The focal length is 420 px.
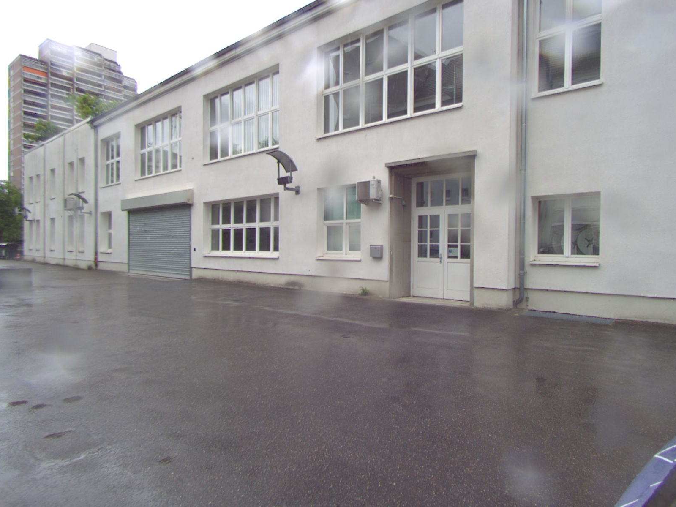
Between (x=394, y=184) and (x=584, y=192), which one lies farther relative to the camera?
(x=394, y=184)

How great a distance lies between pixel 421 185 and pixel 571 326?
20.8ft

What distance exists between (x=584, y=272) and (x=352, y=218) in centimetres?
618

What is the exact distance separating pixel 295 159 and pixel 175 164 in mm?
8818

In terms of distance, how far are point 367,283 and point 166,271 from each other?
11653 mm

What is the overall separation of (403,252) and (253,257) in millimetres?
6073

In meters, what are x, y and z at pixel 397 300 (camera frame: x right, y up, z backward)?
(1.53, -1.15, -10.87)

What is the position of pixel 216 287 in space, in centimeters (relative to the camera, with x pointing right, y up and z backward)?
(-408, -111, -1410)

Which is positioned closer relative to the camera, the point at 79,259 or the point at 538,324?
the point at 538,324

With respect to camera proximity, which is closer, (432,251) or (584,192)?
(584,192)

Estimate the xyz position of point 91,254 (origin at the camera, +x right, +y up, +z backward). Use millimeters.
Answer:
(-14988, -61, -25215)

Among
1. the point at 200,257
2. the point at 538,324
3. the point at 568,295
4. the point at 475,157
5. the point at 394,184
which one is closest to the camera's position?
the point at 538,324

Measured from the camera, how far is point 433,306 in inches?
380

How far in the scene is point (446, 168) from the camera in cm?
1080

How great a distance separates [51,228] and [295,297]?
27865 mm

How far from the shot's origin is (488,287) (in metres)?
9.67

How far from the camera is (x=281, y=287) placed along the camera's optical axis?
13.9m

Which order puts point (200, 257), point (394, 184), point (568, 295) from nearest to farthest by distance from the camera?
1. point (568, 295)
2. point (394, 184)
3. point (200, 257)

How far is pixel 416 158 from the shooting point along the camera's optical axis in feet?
34.9

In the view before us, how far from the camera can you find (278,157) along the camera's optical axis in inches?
521

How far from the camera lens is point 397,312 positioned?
9054 millimetres

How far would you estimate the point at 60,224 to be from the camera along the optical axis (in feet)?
94.0

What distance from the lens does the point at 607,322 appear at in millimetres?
8462
